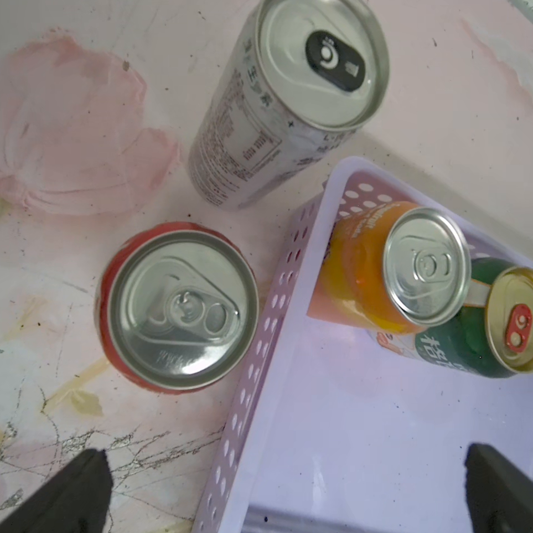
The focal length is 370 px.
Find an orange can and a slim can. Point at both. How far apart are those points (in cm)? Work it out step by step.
Orange can: pixel (394, 274), depth ≈ 17.5 cm
Slim can: pixel (177, 306), depth ≈ 13.8 cm
Gap in the image plane ≈ 9.2 cm
Depth gap = 17.5 - 13.8 = 3.7 cm
Distance = √(gap in the image plane² + depth gap²) = √(9.2² + 3.7²) = 9.9 cm
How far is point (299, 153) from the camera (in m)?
0.15
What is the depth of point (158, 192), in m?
0.25
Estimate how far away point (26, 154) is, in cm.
22.0
